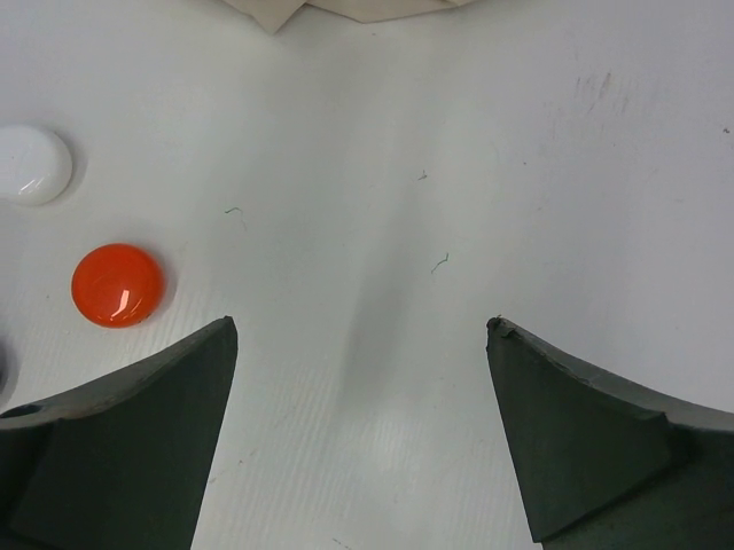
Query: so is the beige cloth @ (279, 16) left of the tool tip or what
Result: yes
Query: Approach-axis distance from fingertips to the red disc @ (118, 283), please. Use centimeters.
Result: 7.2cm in the pointing direction.
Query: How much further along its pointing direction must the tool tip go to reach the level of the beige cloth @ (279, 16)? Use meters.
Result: About 0.227m.
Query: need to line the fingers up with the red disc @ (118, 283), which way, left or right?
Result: Left, that's it.
